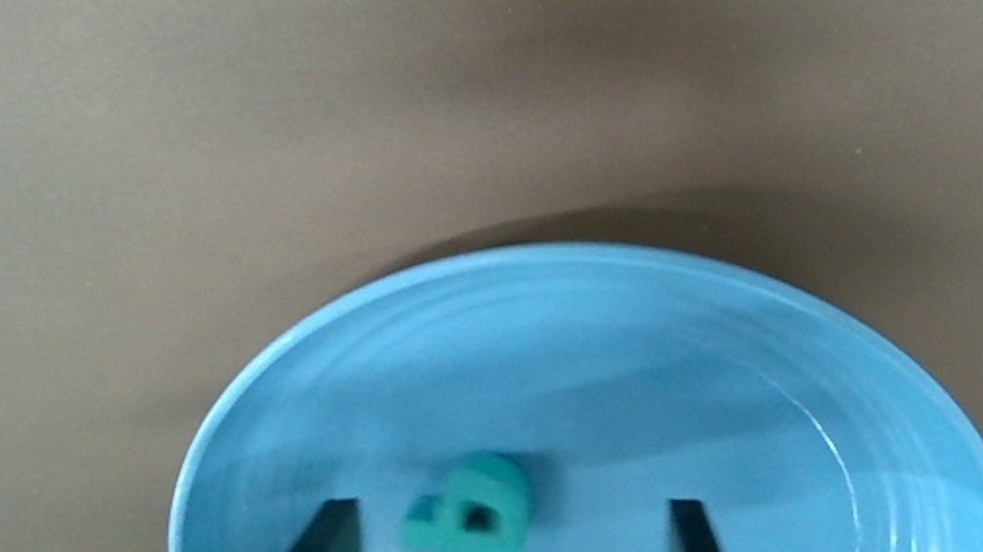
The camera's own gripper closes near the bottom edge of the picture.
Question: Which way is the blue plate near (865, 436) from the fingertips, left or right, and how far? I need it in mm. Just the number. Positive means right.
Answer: 79

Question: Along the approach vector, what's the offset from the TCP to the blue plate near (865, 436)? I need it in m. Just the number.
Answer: 0.007

